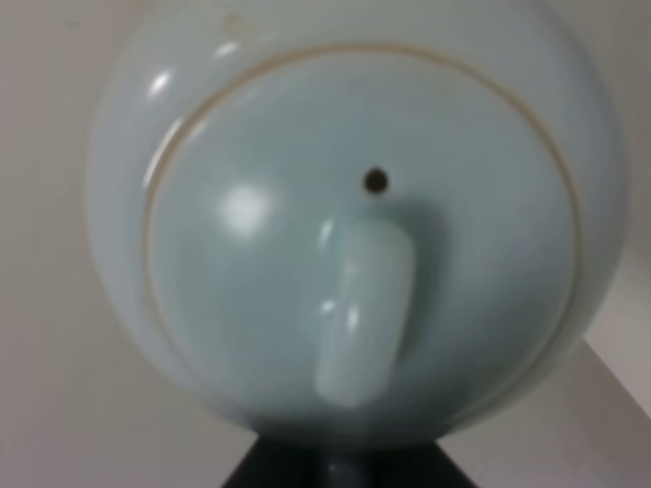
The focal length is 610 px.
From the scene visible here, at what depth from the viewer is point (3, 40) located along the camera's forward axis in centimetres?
26.4

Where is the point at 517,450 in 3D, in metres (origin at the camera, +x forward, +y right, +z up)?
(0.282, 0.084, -0.092)

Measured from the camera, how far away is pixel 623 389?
0.290 m

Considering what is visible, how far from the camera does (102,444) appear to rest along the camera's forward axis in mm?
264

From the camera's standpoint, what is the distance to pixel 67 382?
0.268 metres

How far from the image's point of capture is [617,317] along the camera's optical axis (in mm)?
238

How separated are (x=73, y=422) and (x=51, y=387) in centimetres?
1.8

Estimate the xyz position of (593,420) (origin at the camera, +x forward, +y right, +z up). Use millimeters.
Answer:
(286, 120, -79)

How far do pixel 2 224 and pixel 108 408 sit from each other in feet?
0.293

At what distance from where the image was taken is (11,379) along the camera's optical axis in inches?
10.52

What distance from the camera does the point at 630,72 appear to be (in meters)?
0.165

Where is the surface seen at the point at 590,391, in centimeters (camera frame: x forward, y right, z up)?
(28.8, 12.0, -6.6)

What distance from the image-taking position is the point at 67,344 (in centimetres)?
26.9

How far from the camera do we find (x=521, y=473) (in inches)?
11.03

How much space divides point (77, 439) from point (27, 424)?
0.022 m
